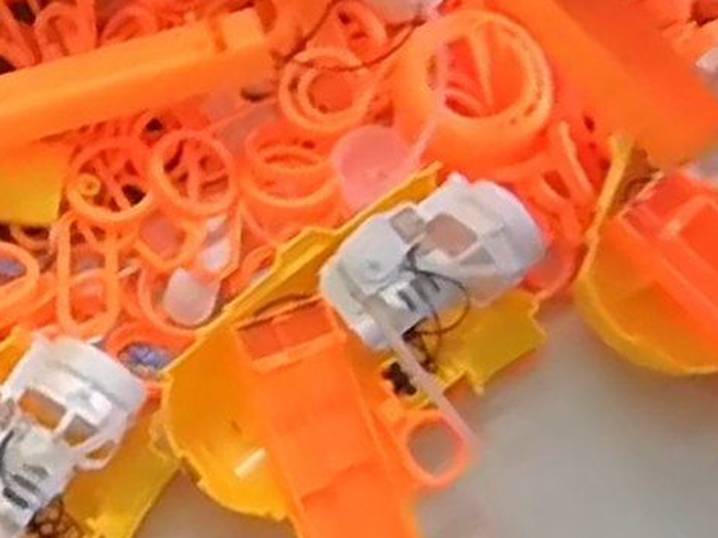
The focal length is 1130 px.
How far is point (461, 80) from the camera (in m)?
0.398
